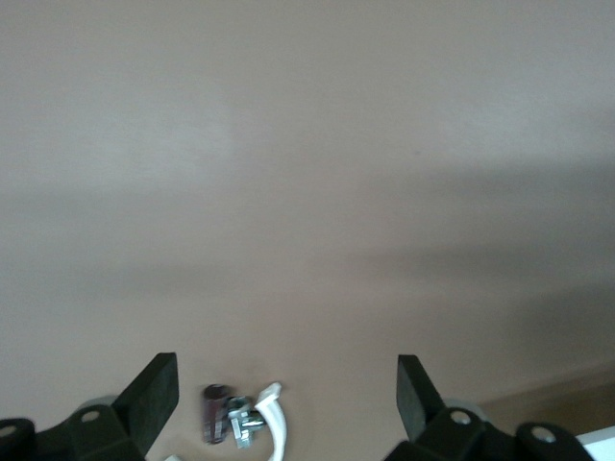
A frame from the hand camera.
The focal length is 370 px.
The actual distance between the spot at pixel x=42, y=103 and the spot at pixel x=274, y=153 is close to 25.3 cm.
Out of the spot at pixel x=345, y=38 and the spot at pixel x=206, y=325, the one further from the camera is the spot at pixel x=206, y=325.
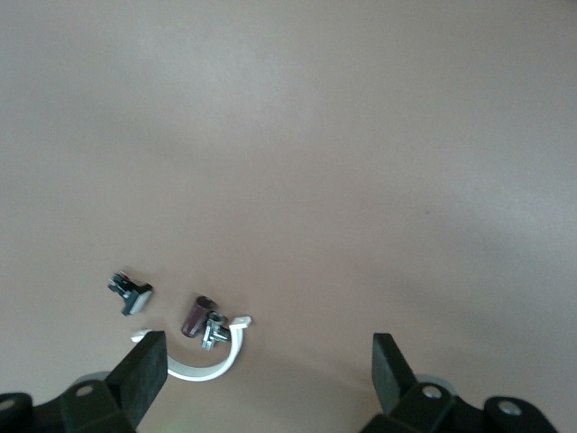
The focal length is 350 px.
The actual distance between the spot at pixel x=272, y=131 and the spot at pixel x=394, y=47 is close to 18.7 cm.
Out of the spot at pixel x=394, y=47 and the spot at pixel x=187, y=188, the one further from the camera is the spot at pixel x=187, y=188.
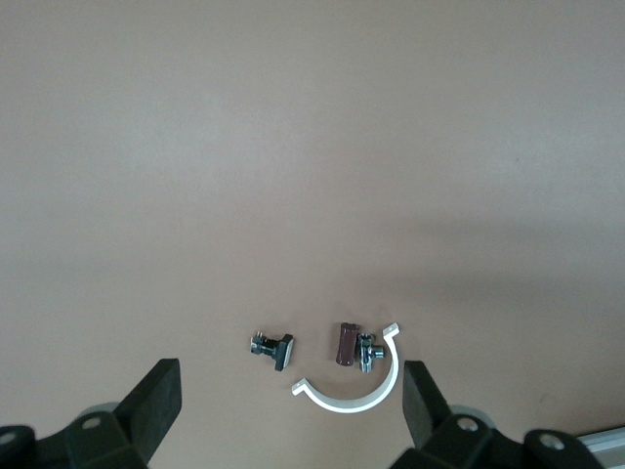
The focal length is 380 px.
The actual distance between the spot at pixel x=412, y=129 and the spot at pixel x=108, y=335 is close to 59.1 cm.
